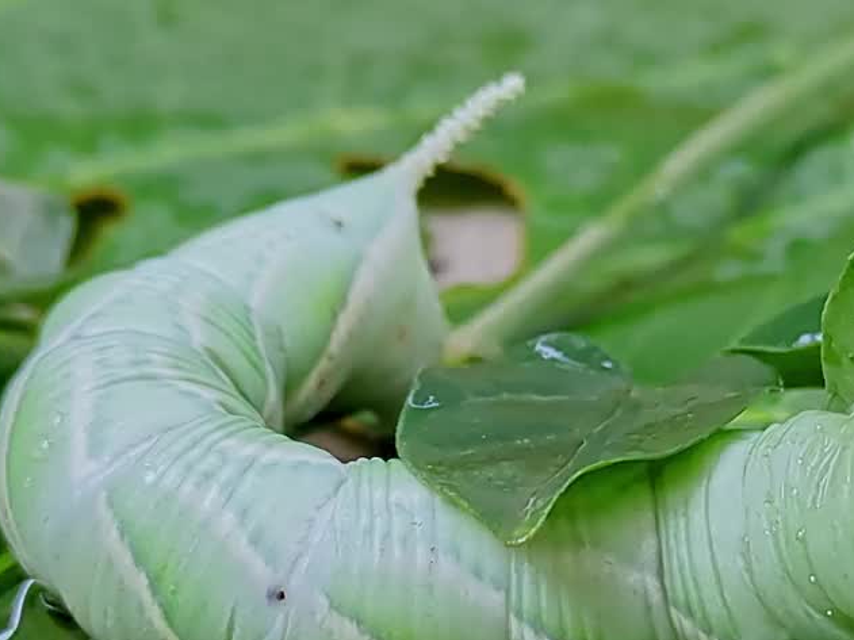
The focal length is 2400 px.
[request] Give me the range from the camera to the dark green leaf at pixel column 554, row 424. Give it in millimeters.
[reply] ~132 millimeters
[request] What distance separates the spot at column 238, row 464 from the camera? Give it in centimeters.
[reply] ~13.4 centimeters
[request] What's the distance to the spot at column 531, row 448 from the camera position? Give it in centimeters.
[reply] ~13.0 centimeters
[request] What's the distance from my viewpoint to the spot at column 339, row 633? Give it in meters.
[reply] ~0.129 meters
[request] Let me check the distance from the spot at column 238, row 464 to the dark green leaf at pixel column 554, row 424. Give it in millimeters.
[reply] ~18 millimeters
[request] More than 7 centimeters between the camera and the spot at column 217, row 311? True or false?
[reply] true
